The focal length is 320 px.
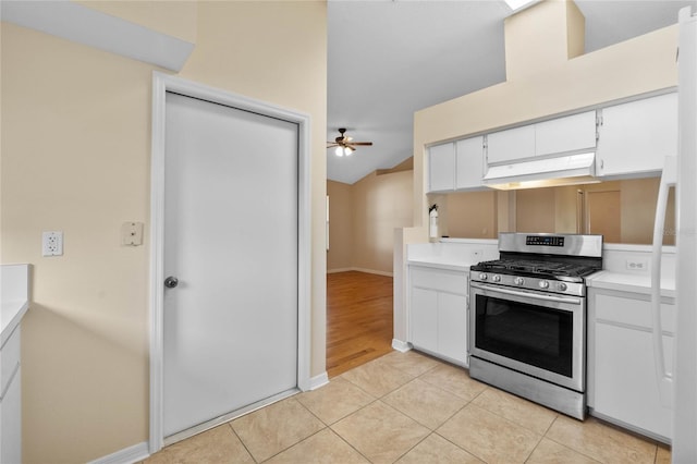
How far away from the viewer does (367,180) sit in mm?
8703

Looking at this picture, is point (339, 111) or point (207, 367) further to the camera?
point (339, 111)

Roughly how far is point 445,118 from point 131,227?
2.73 meters

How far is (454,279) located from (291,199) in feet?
5.00

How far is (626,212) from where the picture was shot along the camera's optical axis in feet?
11.1

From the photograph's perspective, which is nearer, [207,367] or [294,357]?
[207,367]

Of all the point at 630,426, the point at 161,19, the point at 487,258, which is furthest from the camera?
the point at 487,258

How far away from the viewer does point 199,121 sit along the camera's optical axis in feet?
6.34

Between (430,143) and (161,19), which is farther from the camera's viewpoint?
(430,143)

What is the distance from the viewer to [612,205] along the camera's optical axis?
612 centimetres

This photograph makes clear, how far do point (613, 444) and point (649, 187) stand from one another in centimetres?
273

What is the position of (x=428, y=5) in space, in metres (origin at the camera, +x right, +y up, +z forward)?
(0.64, 1.82, 2.56)

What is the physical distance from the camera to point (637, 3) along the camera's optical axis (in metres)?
2.40

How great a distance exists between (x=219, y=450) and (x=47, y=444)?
0.77 m

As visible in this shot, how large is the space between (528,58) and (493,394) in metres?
2.64

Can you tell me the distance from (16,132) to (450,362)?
3167 mm

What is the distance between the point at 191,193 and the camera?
1.90m

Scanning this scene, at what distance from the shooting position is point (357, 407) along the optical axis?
2172 mm

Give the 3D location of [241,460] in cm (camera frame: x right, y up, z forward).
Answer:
(-57, -122, 170)

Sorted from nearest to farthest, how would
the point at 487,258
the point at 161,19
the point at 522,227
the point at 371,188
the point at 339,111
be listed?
1. the point at 161,19
2. the point at 487,258
3. the point at 339,111
4. the point at 522,227
5. the point at 371,188

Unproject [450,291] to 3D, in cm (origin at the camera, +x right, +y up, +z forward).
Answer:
(88, -51, 276)

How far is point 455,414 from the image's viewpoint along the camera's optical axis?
6.88 feet

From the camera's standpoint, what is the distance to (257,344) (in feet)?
7.22
